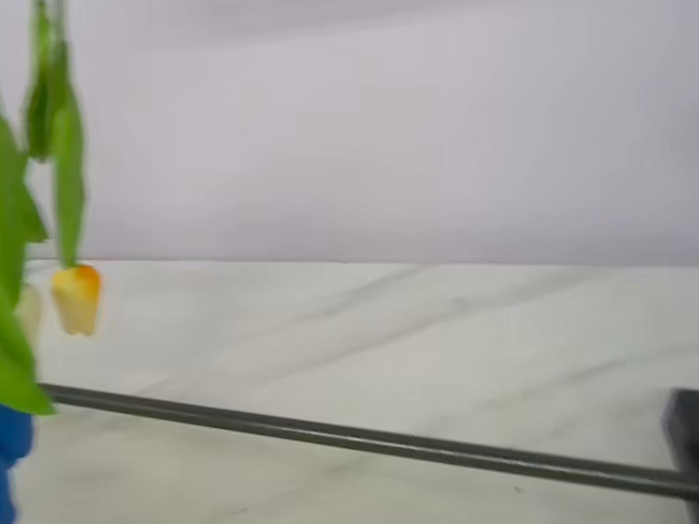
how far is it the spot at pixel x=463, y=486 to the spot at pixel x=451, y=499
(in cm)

1.2cm

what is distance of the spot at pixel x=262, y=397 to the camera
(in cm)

45.0cm

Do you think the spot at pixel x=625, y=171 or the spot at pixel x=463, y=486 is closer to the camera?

the spot at pixel x=463, y=486

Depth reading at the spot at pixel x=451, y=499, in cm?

38.3cm

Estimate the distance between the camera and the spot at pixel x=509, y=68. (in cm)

50.4cm

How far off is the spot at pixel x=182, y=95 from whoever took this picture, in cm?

53.6cm

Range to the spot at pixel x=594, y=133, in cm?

52.7cm

